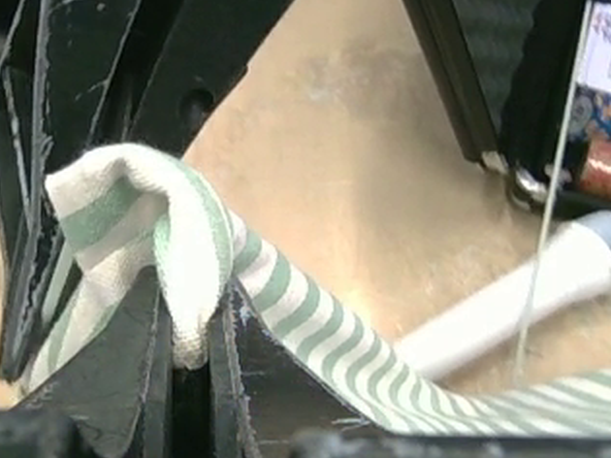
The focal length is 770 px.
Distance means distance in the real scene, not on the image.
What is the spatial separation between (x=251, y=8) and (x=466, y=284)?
39.8cm

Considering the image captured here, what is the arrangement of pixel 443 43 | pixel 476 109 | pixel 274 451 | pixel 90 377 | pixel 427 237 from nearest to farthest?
pixel 274 451
pixel 90 377
pixel 443 43
pixel 476 109
pixel 427 237

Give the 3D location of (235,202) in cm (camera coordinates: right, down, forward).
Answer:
(-5.3, -2.0, 56.4)

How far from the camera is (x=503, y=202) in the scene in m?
0.562

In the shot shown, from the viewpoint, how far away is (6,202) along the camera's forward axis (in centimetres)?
19.6

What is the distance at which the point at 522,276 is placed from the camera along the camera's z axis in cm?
49.4

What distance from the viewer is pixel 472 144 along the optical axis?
51.4cm

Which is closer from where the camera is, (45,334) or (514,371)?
(45,334)

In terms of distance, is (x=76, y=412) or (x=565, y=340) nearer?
(x=76, y=412)

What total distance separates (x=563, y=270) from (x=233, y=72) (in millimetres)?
372

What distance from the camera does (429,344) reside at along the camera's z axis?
47.3 centimetres

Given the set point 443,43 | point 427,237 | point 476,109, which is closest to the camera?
point 443,43

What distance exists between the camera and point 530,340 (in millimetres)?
508

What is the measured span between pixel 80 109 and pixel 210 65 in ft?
0.098

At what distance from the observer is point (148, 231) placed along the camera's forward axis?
0.136 metres

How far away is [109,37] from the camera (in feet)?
0.506

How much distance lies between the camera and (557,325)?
0.513 meters

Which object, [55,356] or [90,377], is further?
[55,356]

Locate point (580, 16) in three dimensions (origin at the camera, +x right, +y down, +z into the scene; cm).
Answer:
(20.8, -16.3, 60.6)

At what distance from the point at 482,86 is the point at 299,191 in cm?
15.7

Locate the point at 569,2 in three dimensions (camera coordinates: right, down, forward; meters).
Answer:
(0.201, -0.174, 0.609)

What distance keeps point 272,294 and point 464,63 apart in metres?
0.319

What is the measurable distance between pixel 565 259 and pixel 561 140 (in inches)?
3.84
